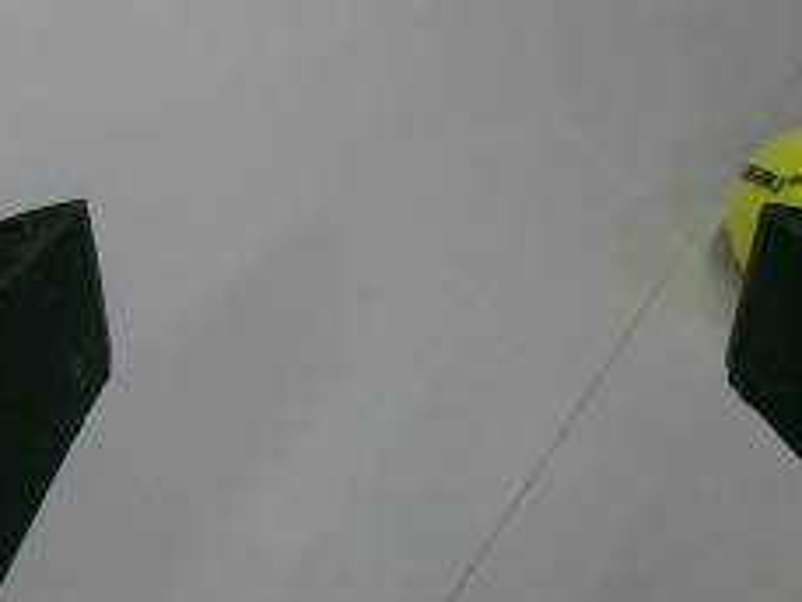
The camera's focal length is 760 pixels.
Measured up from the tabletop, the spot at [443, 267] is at 0.0 cm.
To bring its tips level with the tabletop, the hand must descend 13.3 cm.
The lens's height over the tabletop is 22.1 cm.
